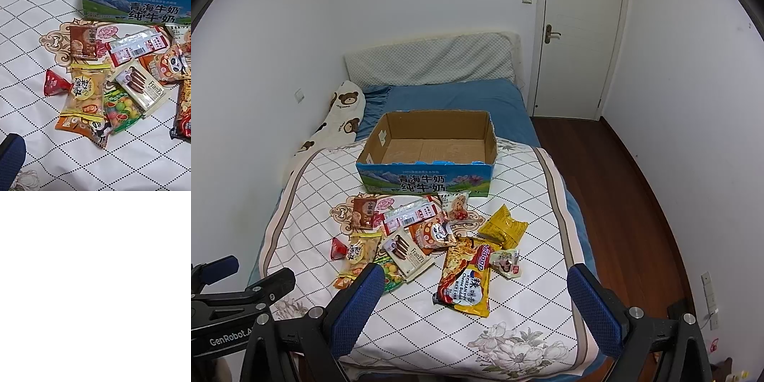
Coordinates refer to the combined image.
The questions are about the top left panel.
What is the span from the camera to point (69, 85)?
406 mm

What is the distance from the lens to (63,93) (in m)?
0.405

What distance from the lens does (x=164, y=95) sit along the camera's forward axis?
0.374 meters

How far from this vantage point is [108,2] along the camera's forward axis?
1.353ft

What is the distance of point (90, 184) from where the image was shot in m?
0.337

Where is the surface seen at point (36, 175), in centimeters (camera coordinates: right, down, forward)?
(-10.2, 13.8, 34.8)

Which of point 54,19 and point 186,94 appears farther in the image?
point 54,19

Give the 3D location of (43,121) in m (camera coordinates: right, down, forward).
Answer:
(-0.093, 0.047, 0.383)

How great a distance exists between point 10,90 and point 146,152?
0.277 metres

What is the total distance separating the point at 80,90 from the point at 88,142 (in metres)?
0.095

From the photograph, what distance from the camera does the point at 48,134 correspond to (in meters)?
0.370

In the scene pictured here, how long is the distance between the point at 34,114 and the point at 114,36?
0.228 metres

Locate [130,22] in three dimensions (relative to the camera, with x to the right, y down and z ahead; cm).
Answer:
(7.6, -15.9, 45.4)

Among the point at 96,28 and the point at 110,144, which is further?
the point at 96,28

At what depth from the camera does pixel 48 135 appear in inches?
14.52

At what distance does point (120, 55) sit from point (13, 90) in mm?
223

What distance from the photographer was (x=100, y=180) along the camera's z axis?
0.336m

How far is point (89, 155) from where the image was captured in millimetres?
347

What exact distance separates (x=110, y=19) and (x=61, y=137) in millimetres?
268

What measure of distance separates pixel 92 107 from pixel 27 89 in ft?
0.447
